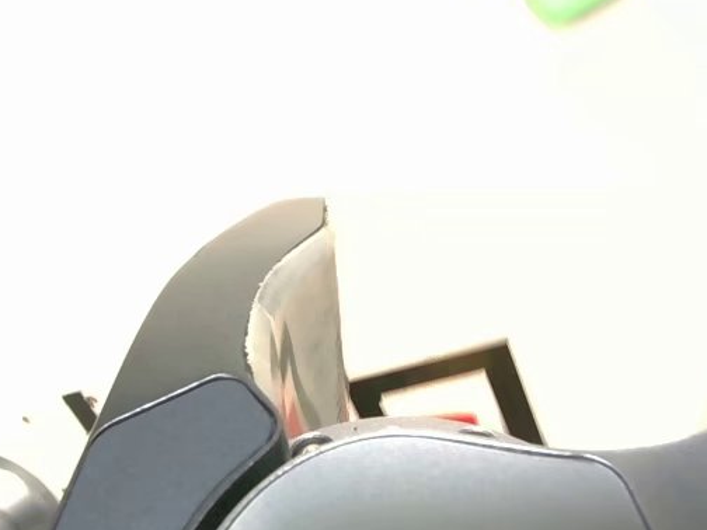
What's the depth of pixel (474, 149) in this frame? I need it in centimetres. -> Around 25.1 cm.
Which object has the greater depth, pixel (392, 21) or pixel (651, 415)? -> It would be pixel (651, 415).
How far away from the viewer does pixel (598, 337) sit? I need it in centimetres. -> Pixel (598, 337) sits about 28.0 cm away.
